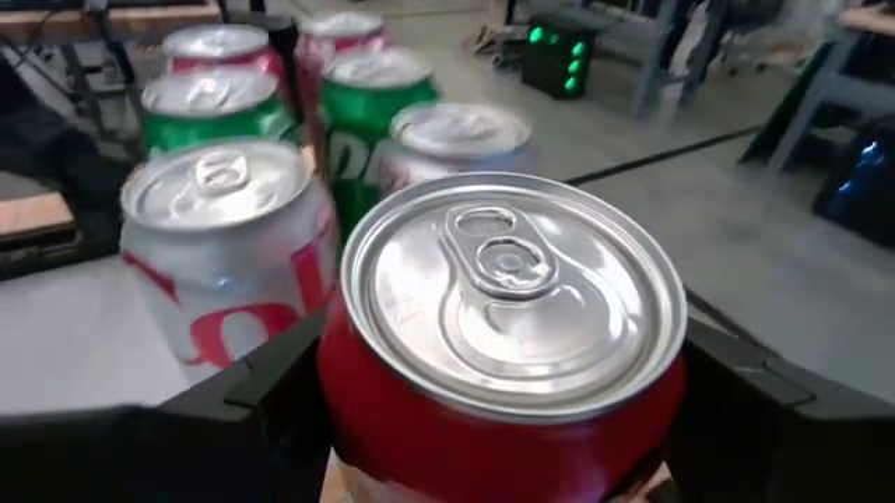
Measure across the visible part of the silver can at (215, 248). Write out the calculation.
Real span ≈ 6.1 cm
Endpoints: (141, 290), (324, 189)
Span in the image = √((324 − 141)² + (290 − 189)²) = 209 px
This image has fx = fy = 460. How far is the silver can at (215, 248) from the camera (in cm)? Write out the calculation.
Depth = focal length × real span / span in the image = 460 × 6.1 / 209 = 13.4 cm
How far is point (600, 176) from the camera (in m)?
2.365
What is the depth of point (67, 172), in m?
0.453
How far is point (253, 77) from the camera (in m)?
0.209
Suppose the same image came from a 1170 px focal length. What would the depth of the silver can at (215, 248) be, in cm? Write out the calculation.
Depth = focal length × real span / span in the image = 1170 × 6.1 / 209 = 34.1 cm
